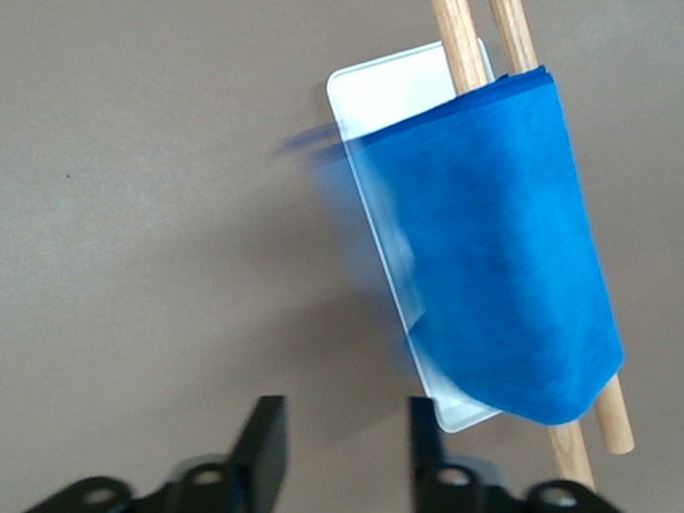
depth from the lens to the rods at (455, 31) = 23.9 centimetres.
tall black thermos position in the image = Tall black thermos not found.
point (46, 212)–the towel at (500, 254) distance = 25.5 centimetres.
